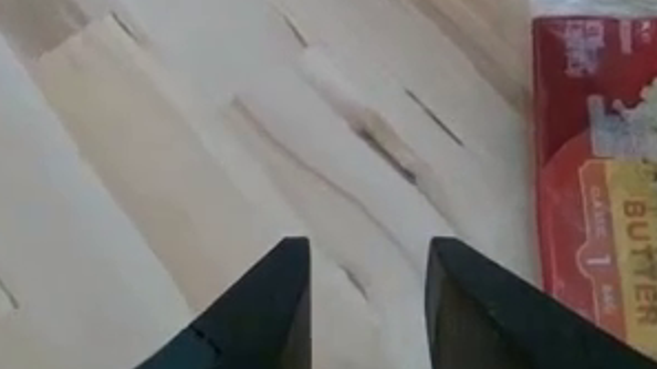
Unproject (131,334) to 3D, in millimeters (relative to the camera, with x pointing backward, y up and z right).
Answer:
(-219, -46, -61)

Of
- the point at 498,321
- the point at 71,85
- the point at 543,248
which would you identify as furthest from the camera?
the point at 71,85

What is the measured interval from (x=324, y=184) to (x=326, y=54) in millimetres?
50

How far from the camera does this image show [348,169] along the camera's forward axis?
0.234 m

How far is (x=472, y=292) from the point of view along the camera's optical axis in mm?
85

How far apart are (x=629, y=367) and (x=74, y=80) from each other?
0.757 feet

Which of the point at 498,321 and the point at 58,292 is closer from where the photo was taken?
the point at 498,321

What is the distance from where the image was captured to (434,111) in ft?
0.784

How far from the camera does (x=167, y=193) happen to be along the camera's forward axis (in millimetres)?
236

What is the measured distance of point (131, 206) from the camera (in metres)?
0.235

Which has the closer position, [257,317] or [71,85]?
[257,317]

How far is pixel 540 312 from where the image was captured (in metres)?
0.080

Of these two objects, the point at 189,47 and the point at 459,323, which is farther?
the point at 189,47

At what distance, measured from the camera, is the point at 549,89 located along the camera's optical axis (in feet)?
0.747

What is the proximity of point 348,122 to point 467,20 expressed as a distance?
5.8 centimetres

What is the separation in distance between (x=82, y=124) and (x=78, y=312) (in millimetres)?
67

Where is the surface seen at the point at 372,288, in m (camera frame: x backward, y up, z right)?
(-0.219, -0.031, 0.013)

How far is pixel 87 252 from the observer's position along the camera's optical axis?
0.230m

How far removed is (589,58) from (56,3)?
0.197m

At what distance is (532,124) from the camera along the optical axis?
23.4 centimetres

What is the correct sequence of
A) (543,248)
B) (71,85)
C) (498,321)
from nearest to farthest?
1. (498,321)
2. (543,248)
3. (71,85)

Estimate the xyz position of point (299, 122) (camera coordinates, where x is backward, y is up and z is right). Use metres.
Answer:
(-0.242, 0.021, -0.010)
